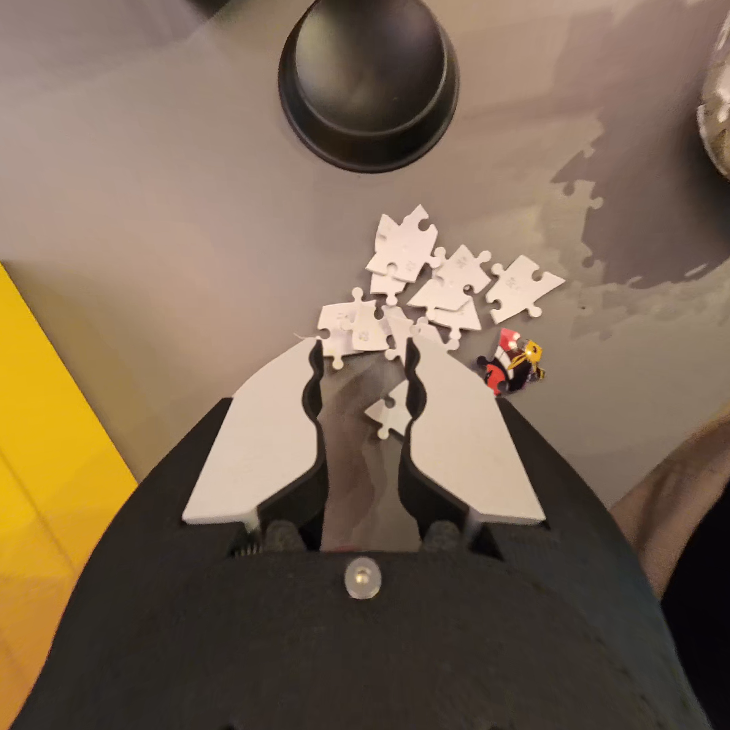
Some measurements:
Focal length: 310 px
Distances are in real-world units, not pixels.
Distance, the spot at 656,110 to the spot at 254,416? Best guess: 0.245 m.
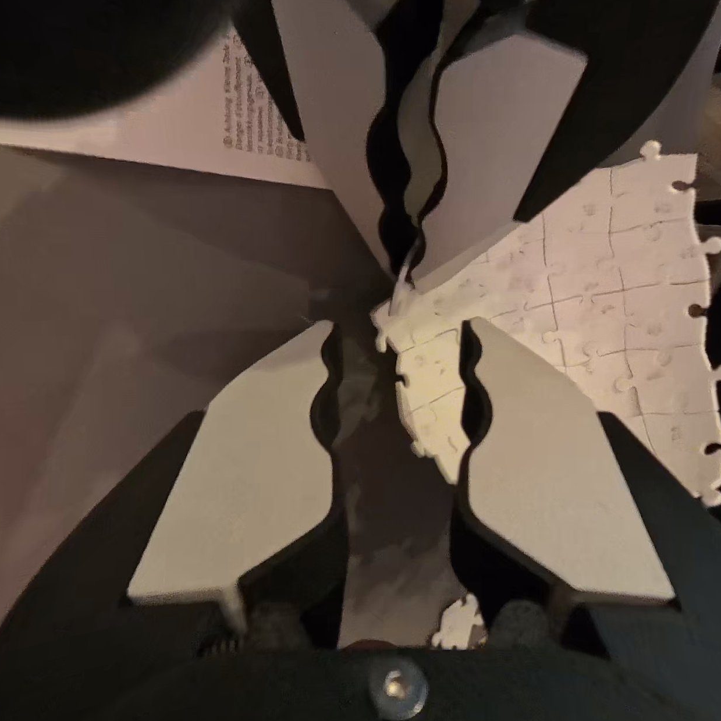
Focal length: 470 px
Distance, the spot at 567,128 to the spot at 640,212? Best guess: 0.100 m.
